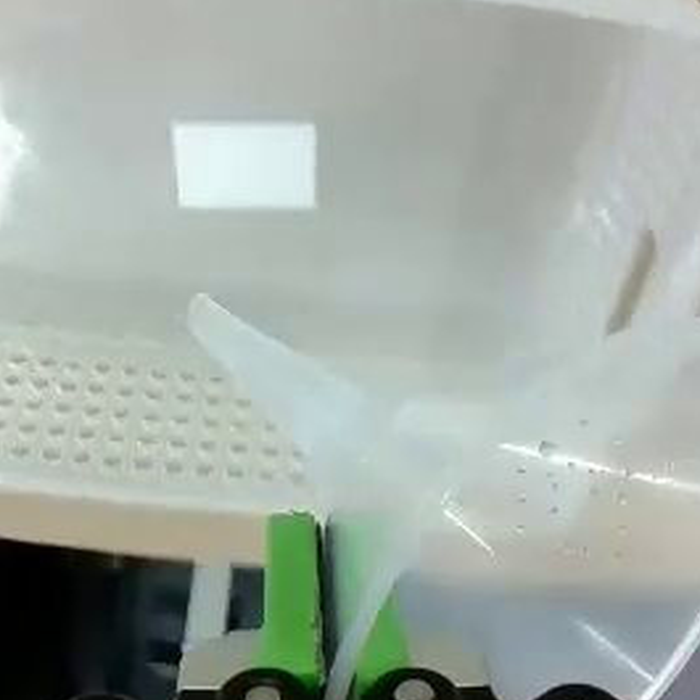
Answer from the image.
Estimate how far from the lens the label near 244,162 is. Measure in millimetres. 341 mm
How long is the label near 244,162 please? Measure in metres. 0.051 m
